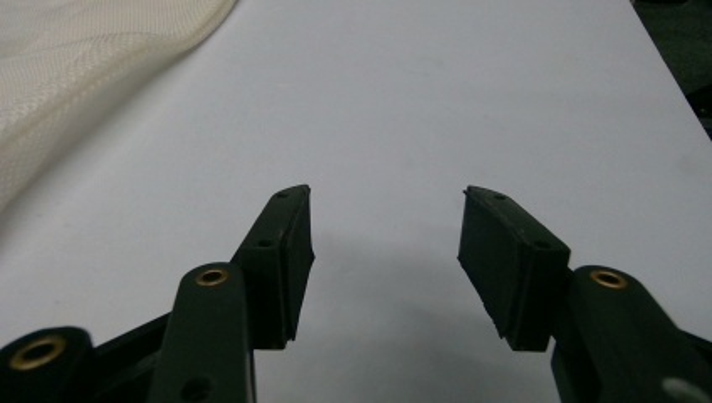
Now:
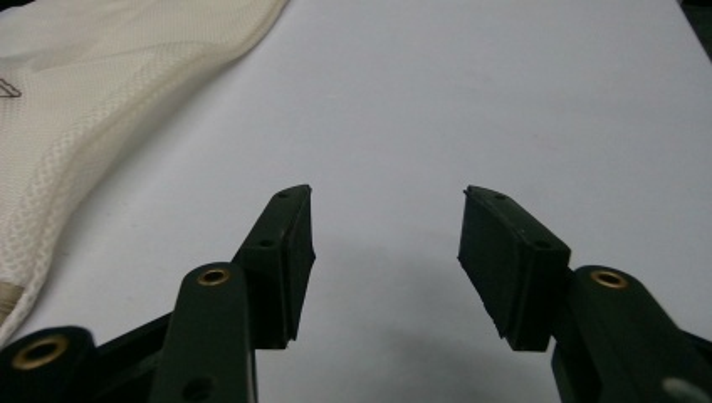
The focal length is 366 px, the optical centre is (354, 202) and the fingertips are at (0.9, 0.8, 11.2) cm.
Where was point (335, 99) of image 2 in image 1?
[290, 92]
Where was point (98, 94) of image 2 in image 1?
[26, 87]
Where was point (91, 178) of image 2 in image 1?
[19, 177]
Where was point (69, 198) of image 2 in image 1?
out of view
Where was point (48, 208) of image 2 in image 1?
out of view
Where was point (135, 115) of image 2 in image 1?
[68, 108]
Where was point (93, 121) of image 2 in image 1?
[17, 115]
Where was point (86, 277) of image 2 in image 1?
[10, 282]
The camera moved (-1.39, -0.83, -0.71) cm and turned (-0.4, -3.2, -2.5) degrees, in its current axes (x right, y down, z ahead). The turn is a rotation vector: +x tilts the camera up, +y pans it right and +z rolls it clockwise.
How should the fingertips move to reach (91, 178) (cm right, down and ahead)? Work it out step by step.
Match in image 1: (19, 177)
Lens distortion: small
With the camera's turn undone = (19, 177) rotated by (0.4, 3.2, 2.5) degrees = (56, 162)
Parallax in x = 56 − 91 = -35 px
Pixels from centre = 56 − 354 = -298 px
Depth = (focal length × move right − pixels from centre × move ahead) / parallax = (366 × (-1.39) − (-298) × (-0.71)) / (-35) = (-508.74 − 211.58) / (-35) = -720.32 / (-35) = 20.6 cm
Right of the camera ≈ -15.0 cm
Down from the camera ≈ -1.3 cm
Offset = (right, down, depth) − fingertips = (-15.0, -1.3, 20.6) − (0.9, 0.8, 11.2) = (-15.9, -2.1, 9.4) cm
Between the fingers? no
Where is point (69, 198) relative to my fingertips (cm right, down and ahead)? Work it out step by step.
Match in image 1: out of view, so can't triangulate
Depth by eye ≈ 19.2 cm
Right of the camera = (x − centre x) × depth / focal length = (69 − 354) × 19.2 / 366 = -15.0 cm
Down from the camera = (y − centre y) × depth / focal length = (198 − 202) × 19.2 / 366 = -0.2 cm
Offset = (right, down, depth) − fingertips = (-15.0, -0.2, 19.2) − (0.9, 0.8, 11.2) = (-15.9, -1.0, 8.0) cm
Between the fingers? no
